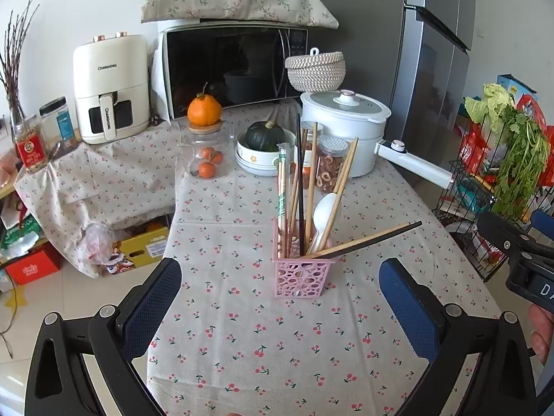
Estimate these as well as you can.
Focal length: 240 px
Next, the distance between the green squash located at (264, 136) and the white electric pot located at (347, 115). Close to 202 millimetres.
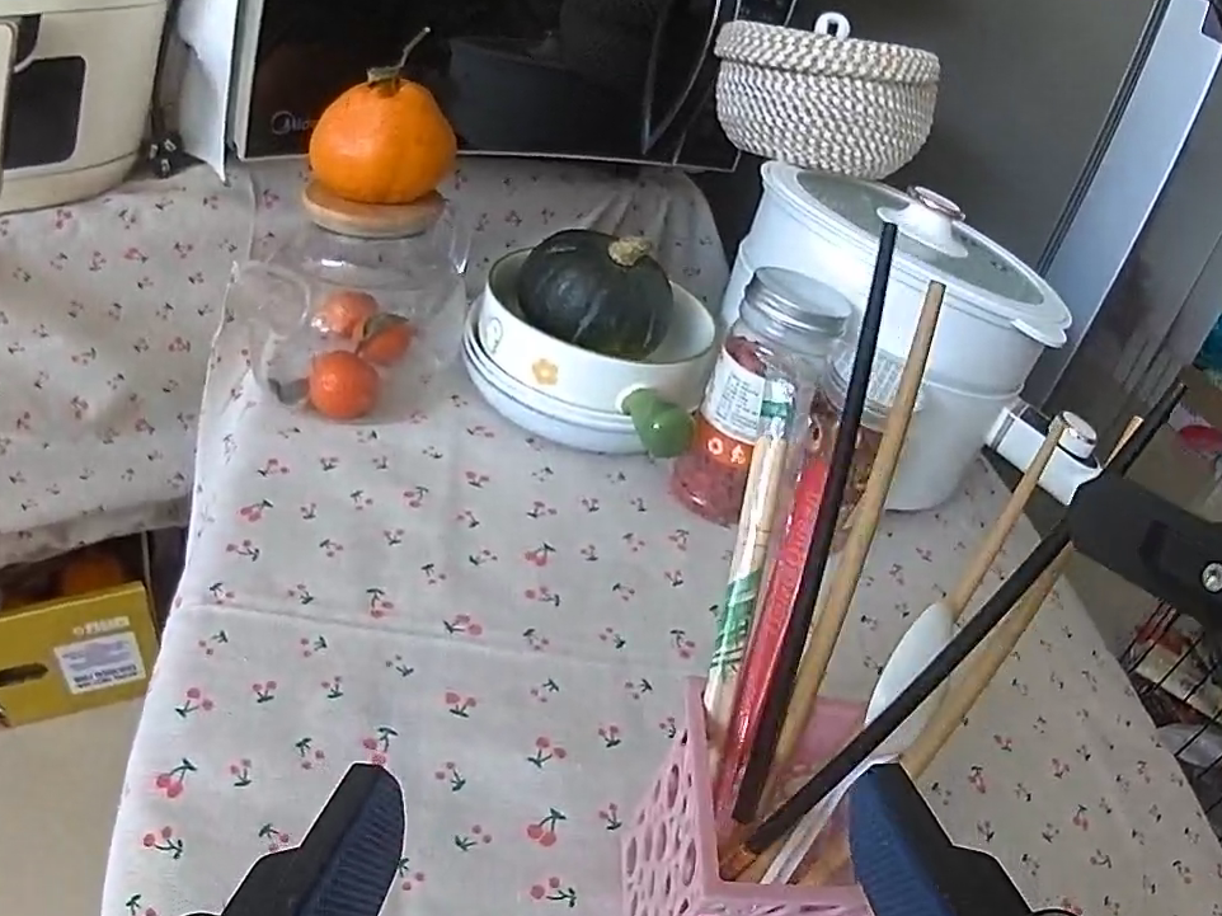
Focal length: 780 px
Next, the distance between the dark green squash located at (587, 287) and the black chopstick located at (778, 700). Close to 297 millimetres.
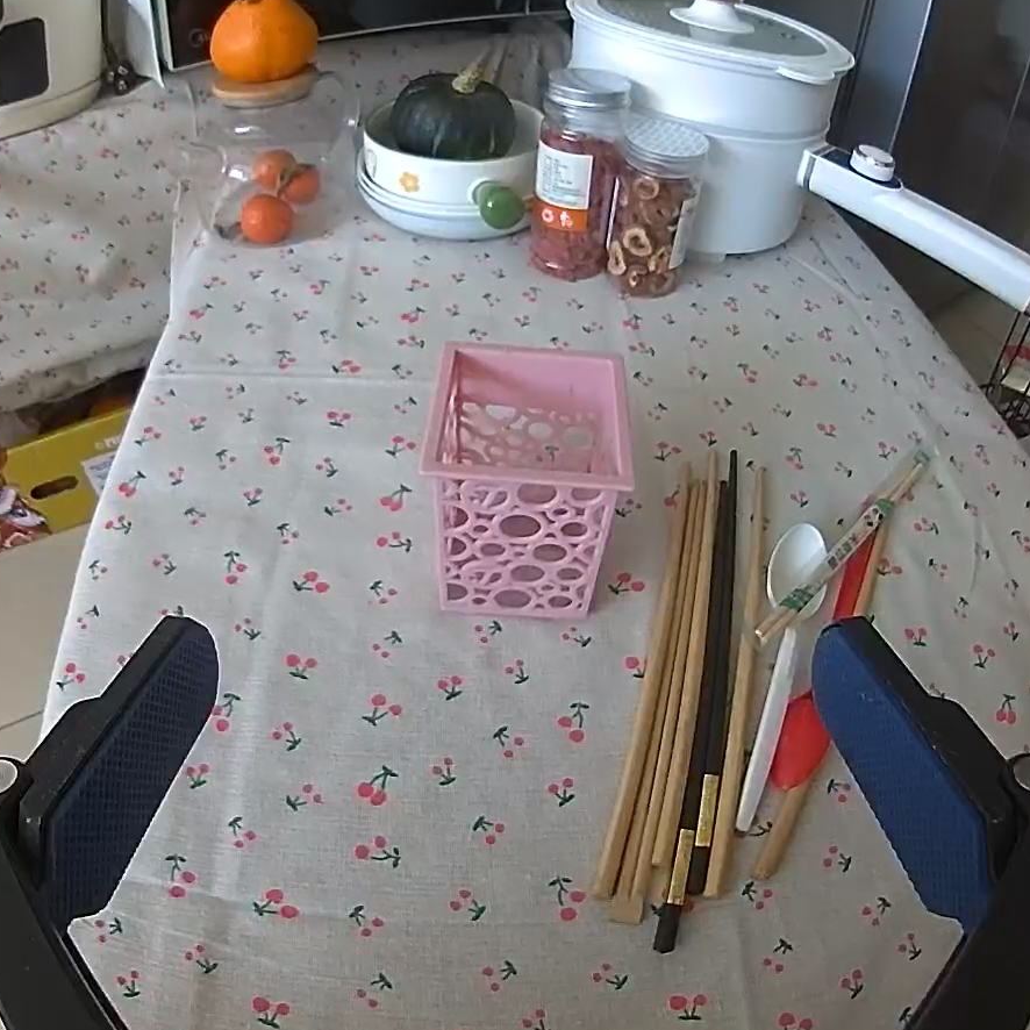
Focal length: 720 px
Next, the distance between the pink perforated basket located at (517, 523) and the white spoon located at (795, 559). Close to 166 millimetres.
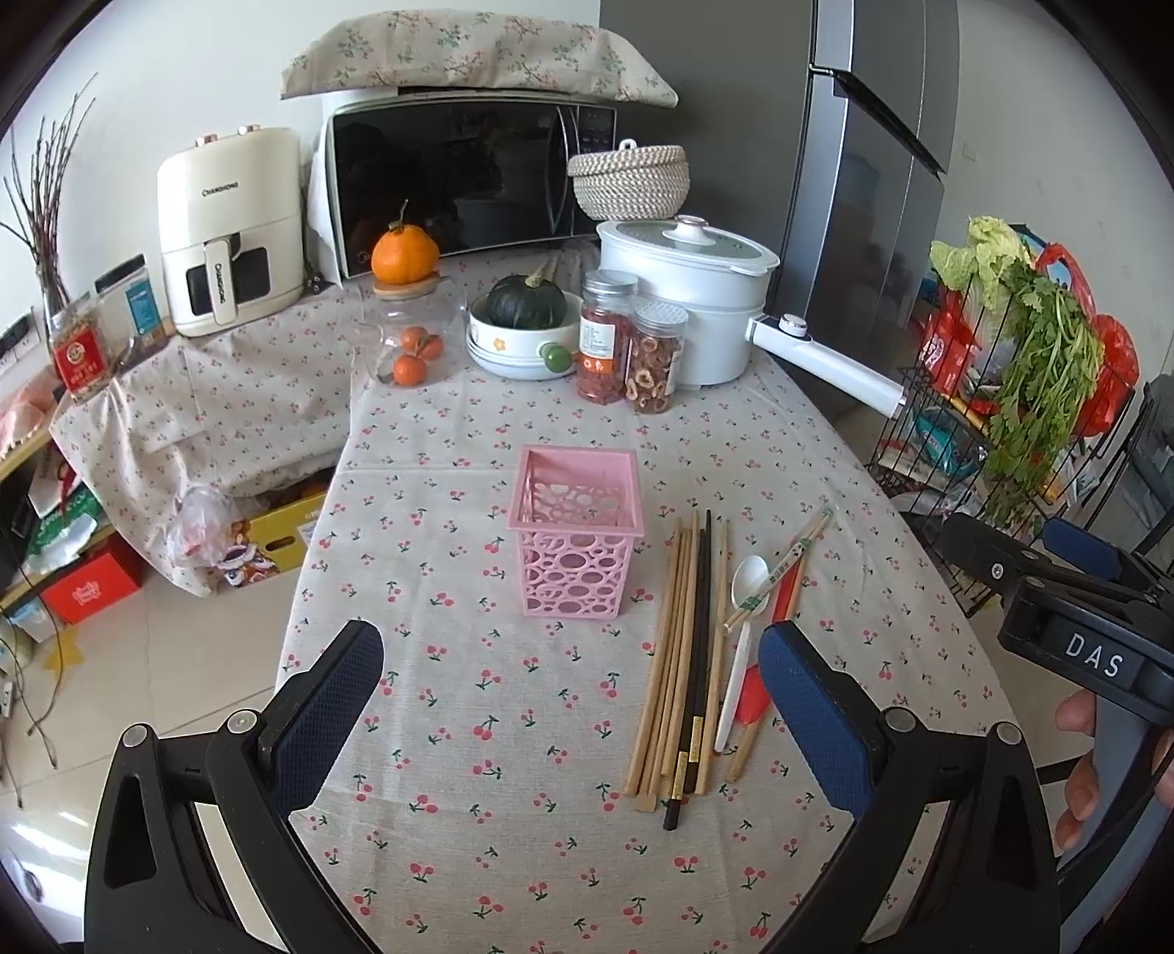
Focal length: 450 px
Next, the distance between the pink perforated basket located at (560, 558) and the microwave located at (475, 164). Close to 576 millimetres.
